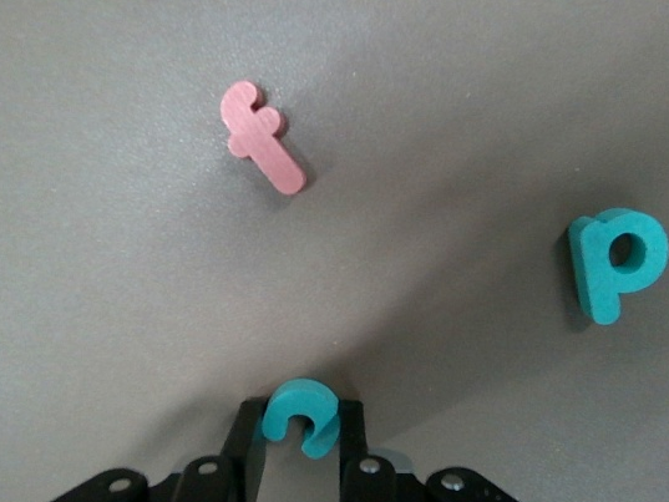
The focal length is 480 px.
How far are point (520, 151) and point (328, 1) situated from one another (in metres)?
0.07

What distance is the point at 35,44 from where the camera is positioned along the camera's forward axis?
134 mm

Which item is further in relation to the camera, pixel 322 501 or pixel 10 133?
pixel 322 501

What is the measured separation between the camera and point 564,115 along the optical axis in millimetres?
136

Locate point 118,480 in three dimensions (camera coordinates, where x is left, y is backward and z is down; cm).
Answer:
(4.9, -10.9, 5.2)

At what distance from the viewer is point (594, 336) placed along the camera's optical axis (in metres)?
0.15

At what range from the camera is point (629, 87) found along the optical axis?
0.439 ft

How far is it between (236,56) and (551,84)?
8.8 cm

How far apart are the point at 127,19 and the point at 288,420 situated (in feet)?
0.42

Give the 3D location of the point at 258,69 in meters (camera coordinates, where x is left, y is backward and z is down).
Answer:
(0.021, -0.134, -0.051)

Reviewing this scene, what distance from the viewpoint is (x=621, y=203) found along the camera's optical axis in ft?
0.46

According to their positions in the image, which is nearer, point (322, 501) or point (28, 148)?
point (28, 148)

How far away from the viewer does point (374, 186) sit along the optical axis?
14.1 cm

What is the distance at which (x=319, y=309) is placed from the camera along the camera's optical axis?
0.488 feet

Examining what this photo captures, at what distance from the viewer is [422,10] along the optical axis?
13.1cm

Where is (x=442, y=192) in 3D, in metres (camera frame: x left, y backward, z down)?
(-0.031, -0.141, -0.017)

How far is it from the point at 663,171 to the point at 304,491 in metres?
0.15

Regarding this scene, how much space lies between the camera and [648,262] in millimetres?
137

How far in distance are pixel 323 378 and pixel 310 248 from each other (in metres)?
0.04
